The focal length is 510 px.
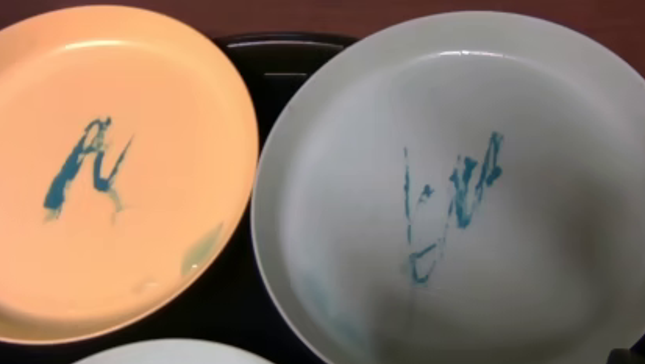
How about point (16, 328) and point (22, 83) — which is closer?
point (16, 328)

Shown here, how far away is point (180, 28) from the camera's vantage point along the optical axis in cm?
27.8

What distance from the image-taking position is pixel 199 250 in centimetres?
24.1

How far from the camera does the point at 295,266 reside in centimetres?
22.9

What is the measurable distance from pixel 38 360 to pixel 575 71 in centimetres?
27.5

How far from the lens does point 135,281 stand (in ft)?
0.779

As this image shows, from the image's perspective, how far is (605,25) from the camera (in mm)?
300

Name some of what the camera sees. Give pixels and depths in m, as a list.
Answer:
- black tray [250,313]: 0.228 m
- yellow plate [67,172]: 0.265 m

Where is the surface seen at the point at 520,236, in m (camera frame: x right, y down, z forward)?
(0.085, 0.023, 0.213)

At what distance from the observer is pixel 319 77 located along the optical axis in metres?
0.254

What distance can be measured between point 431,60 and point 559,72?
5.9 cm

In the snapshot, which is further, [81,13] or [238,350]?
[81,13]

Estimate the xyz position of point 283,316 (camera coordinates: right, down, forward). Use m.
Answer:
(-0.016, 0.056, 0.207)

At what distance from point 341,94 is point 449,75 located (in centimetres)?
5.3

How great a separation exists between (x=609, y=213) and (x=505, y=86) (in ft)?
0.245

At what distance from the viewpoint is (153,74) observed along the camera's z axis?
0.283 meters

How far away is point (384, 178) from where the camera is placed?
23.9 cm
